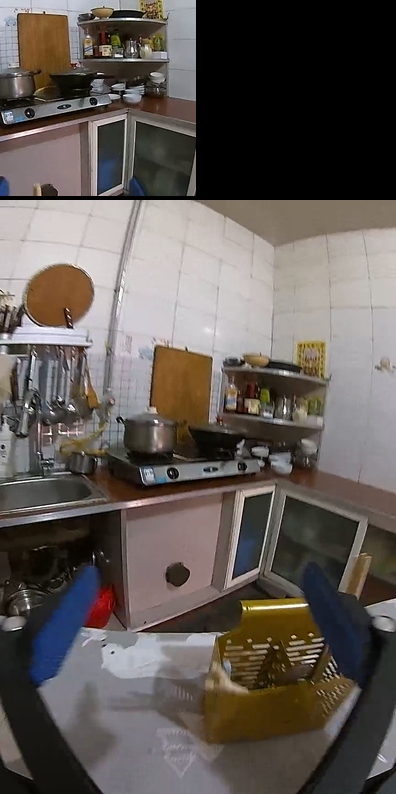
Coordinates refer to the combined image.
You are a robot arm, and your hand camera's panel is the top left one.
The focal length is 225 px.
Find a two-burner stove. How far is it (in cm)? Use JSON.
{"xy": [49, 106], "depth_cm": 119.4}
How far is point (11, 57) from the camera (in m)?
1.520
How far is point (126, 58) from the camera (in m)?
1.635
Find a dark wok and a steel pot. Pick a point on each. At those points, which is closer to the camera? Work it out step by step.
Dark wok: at (74, 81), depth ~ 136.6 cm
Steel pot: at (14, 84), depth ~ 118.1 cm
Compare the depths: 118.1 < 136.6
Answer: steel pot
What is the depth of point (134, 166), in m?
1.494
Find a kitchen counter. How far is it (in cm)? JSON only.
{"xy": [194, 110], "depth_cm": 128.8}
